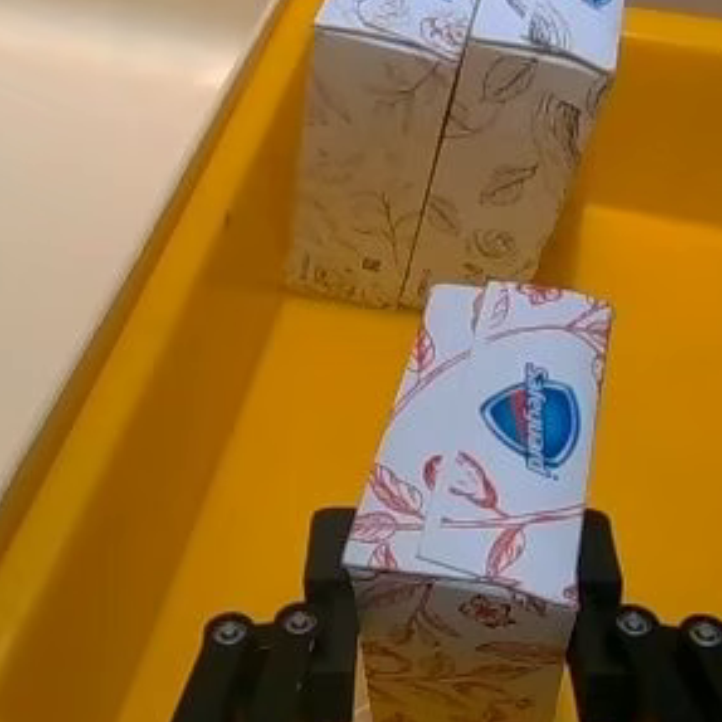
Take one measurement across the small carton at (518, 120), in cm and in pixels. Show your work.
Actual size ≈ 3.3 cm
Edge pixels: (453, 103), (585, 139)
Size in the image = sqrt((585 - 453)^2 + (139 - 103)^2) = 137 px
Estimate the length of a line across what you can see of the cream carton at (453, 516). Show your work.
Actual size ≈ 3.4 cm
Edge pixels: (361, 505), (578, 532)
Size in the image = sqrt((578 - 361)^2 + (532 - 505)^2) = 219 px
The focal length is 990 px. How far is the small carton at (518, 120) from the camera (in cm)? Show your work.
Distance = focal length * actual size / size in the image = 990 * 3.3 / 137 = 23.8 cm
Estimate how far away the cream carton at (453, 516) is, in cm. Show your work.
Distance = focal length * actual size / size in the image = 990 * 3.4 / 219 = 15.4 cm
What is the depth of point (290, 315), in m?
0.303
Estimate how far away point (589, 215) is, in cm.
33.4
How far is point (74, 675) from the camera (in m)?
0.199
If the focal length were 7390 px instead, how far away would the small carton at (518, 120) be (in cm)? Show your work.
Distance = focal length * actual size / size in the image = 7390 * 3.3 / 137 = 178.0 cm
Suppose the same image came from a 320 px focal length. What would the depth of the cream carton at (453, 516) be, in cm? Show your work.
Distance = focal length * actual size / size in the image = 320 * 3.4 / 219 = 5.0 cm
